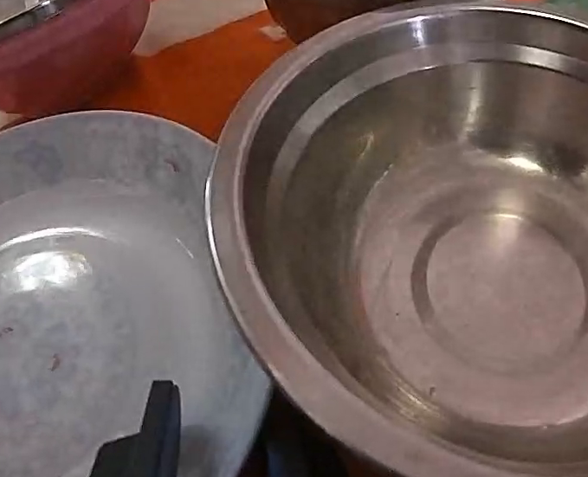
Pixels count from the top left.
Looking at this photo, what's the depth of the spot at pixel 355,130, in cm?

14.9 centimeters.

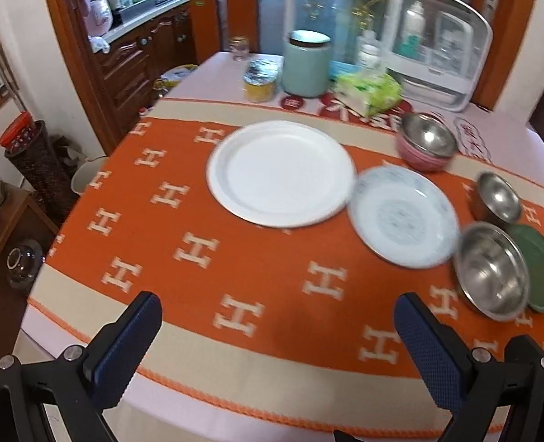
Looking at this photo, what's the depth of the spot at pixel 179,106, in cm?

55.7 centimeters.

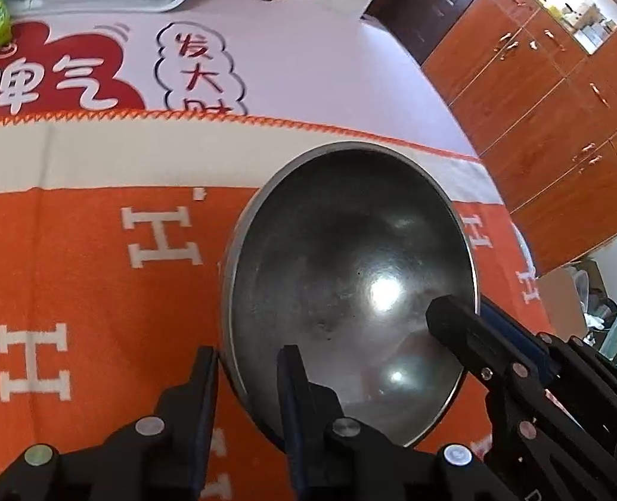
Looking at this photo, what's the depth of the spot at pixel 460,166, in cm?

45.5 centimeters.

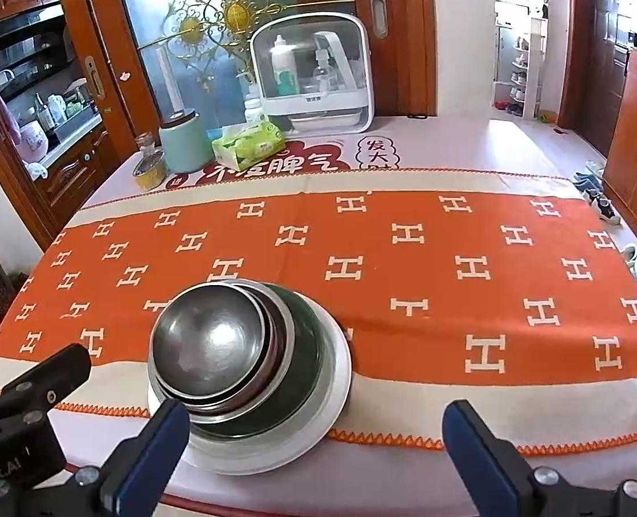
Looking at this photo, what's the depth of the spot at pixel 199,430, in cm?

28.0 centimeters.

